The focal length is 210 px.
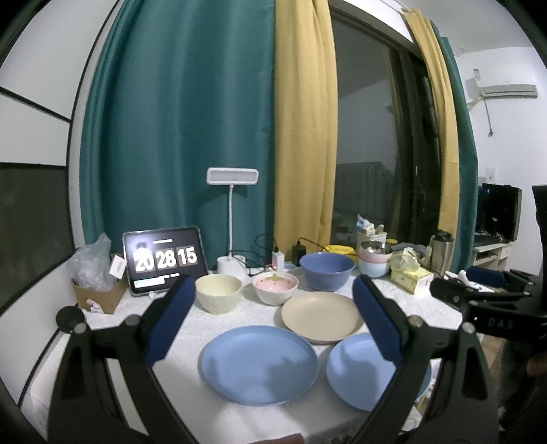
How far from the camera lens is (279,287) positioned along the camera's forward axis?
0.58 metres

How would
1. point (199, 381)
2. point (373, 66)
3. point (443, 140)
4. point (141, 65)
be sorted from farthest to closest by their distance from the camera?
point (373, 66) > point (443, 140) > point (141, 65) > point (199, 381)

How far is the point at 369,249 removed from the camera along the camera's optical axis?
66.3cm

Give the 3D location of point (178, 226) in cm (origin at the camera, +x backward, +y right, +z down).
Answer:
(-64.5, -30.5, 2.1)

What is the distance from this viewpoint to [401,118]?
1.16 meters

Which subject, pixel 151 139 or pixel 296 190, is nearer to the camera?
pixel 151 139

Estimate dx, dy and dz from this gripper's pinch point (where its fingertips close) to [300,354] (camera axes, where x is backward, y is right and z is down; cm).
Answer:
(-19.3, 5.3, 21.0)

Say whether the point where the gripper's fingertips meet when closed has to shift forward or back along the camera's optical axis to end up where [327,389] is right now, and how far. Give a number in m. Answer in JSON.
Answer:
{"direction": "forward", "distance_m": 0.113}

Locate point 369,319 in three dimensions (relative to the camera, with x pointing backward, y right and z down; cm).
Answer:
(-8.7, 4.8, 4.9)

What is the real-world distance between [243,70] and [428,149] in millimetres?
1244

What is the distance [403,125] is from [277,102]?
1.07 m

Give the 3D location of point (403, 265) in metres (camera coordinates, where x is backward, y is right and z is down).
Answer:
(-0.542, 0.405, 0.140)

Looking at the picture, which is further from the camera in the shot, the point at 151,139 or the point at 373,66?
the point at 373,66

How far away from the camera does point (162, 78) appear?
49.4cm

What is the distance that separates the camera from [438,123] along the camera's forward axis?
35.20 inches

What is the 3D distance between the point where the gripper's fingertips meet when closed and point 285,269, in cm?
57.6

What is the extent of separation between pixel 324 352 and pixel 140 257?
0.52 metres

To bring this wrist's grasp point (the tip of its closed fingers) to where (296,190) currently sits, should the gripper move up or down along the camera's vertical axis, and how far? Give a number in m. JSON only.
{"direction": "up", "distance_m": 0.133}

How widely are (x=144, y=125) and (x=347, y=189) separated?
43.40 inches

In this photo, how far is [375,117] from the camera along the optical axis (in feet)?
3.94

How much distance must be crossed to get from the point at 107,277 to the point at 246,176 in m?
0.47

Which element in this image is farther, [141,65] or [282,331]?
[141,65]

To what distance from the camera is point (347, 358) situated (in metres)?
0.30

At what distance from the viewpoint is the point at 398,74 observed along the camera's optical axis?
1057mm

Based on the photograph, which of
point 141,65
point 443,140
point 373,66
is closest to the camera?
point 141,65

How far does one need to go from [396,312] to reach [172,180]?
0.67m

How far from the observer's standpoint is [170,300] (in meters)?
0.08
